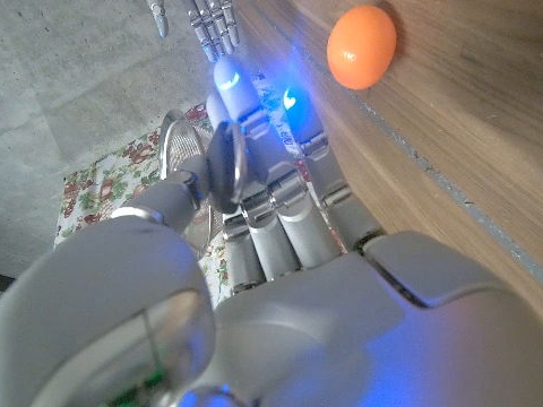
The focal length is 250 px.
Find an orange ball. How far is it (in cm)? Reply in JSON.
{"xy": [362, 45], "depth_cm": 25.8}
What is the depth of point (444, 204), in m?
0.329
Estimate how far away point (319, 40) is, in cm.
44.3
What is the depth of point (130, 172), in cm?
91.2
